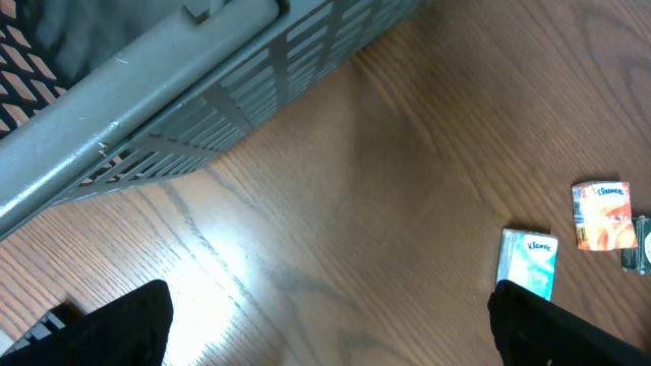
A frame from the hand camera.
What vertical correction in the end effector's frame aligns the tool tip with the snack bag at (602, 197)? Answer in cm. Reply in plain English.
In gripper coordinates, the vertical correction needed to align with the snack bag at (602, 197) is 9.7 centimetres down.
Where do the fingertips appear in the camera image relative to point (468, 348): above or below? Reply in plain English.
The fingertips appear above point (468, 348) in the camera image.
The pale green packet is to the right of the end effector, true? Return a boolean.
True
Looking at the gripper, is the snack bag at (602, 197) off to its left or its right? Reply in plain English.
For alignment with the snack bag at (602, 197), the direction of travel is right.
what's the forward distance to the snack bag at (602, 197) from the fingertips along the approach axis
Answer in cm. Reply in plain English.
The approach-axis offset between the TCP and the snack bag at (602, 197) is 24.2 centimetres.
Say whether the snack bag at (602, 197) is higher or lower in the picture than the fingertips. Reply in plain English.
The snack bag at (602, 197) is higher in the picture.
